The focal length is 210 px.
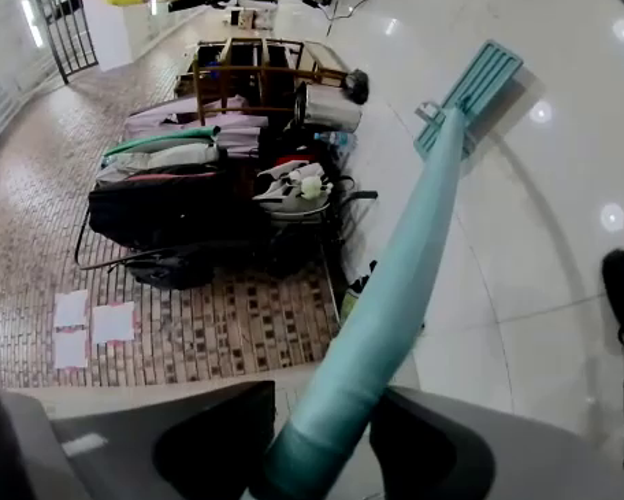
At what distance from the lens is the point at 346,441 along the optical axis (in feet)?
0.19

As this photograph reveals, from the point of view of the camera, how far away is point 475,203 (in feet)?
1.47

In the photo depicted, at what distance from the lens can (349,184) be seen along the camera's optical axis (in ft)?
3.43

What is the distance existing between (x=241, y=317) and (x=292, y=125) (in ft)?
3.83

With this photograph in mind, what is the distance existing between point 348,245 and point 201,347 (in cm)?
94.9

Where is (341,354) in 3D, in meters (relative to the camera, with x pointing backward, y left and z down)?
(-0.076, -0.012, 0.042)

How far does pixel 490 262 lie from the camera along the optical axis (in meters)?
0.41

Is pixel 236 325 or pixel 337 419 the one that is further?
pixel 236 325

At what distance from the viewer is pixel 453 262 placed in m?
0.52

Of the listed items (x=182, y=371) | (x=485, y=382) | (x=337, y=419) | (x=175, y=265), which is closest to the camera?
(x=337, y=419)

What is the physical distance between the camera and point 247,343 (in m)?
0.93

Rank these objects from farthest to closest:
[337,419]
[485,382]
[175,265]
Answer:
1. [175,265]
2. [485,382]
3. [337,419]

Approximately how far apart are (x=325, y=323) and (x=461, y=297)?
72.8 centimetres

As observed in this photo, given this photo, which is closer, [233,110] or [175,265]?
[175,265]

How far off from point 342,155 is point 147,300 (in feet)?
4.37

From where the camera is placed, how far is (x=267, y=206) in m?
0.94

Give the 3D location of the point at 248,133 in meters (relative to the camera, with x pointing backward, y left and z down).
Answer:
(-1.235, 0.397, -0.743)

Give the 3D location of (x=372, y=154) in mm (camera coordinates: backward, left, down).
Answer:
(-876, -263, -428)

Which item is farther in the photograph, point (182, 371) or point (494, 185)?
point (182, 371)

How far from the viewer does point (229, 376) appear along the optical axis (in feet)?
2.76

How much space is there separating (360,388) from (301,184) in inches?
36.56

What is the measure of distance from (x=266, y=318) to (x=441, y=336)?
2.639 feet

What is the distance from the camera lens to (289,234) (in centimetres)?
83.8
